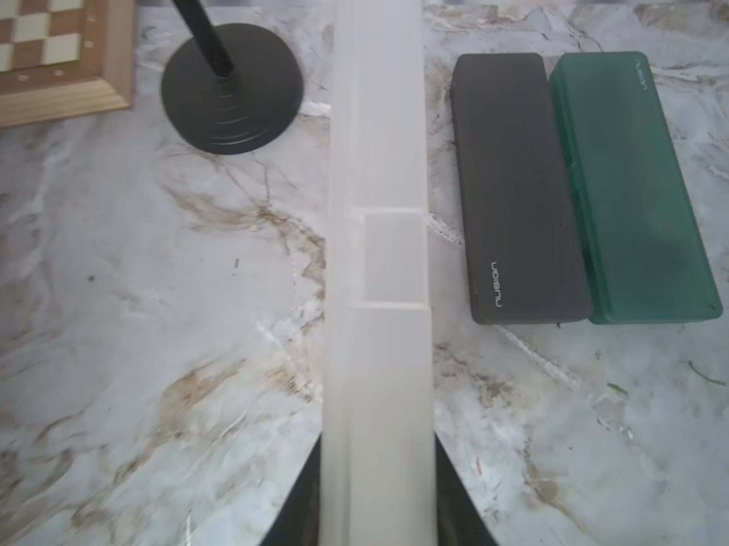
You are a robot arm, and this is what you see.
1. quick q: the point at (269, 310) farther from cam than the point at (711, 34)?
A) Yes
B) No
B) No
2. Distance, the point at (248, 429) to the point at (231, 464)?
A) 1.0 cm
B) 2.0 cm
B) 2.0 cm
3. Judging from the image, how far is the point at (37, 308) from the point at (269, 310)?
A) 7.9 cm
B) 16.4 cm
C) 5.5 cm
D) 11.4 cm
B) 16.4 cm
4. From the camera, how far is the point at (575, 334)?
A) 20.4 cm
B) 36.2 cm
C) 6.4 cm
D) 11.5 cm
A) 20.4 cm
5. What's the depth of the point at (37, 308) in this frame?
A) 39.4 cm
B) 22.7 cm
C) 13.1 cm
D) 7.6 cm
B) 22.7 cm
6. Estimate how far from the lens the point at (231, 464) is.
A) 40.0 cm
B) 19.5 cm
B) 19.5 cm
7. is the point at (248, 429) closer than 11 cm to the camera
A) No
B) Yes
A) No
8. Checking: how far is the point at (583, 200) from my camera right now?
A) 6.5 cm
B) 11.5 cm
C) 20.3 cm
C) 20.3 cm
